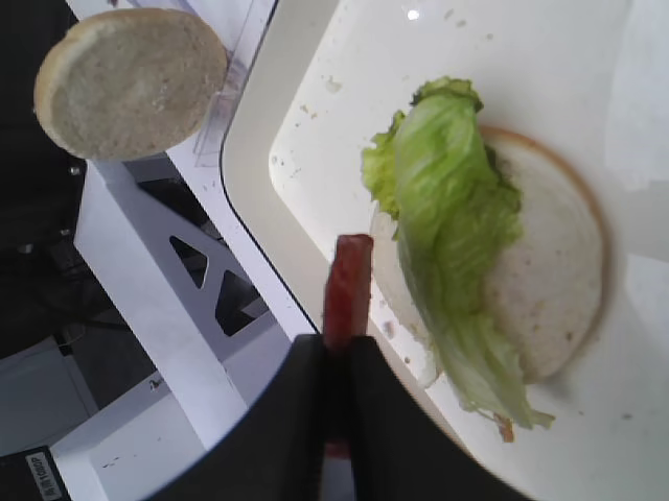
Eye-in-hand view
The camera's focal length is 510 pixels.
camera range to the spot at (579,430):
18 cm.
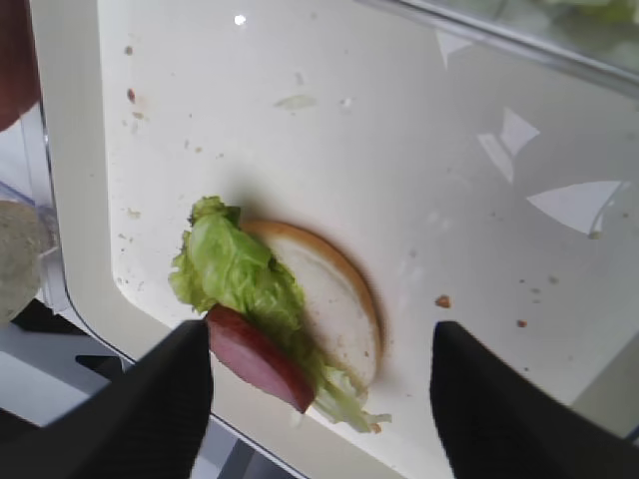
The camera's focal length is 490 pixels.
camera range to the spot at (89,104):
22 cm.
